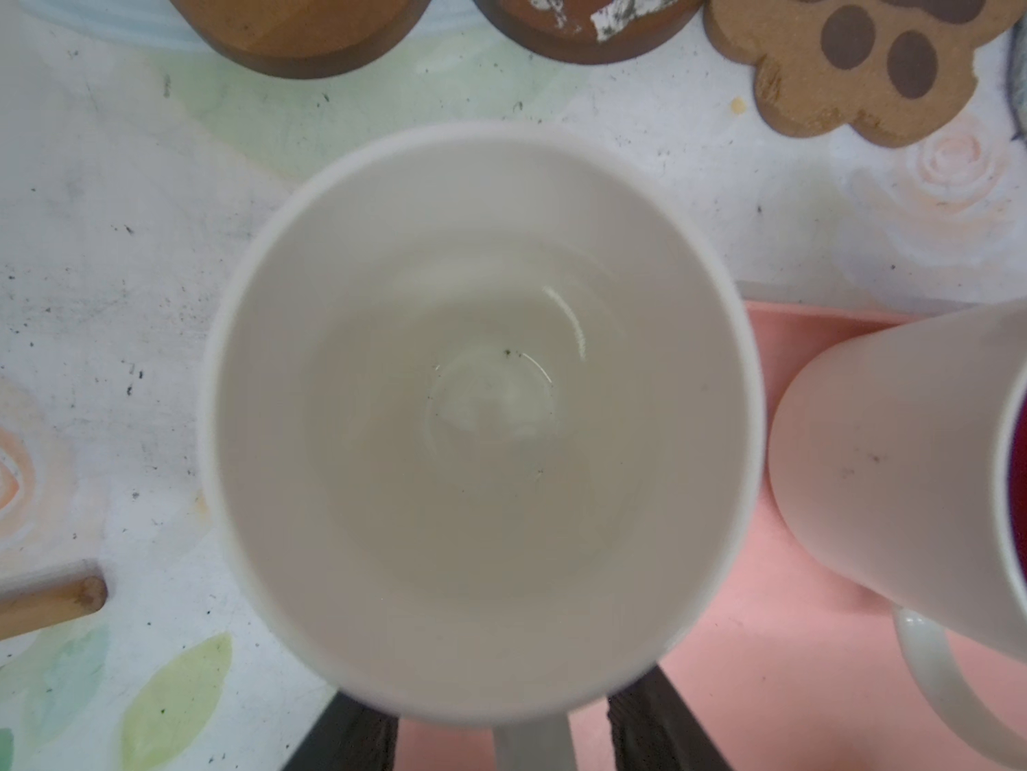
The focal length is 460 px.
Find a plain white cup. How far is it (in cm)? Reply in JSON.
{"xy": [490, 161], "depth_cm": 7.1}
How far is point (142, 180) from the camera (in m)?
0.172
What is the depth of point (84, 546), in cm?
16.6
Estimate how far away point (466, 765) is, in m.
0.163
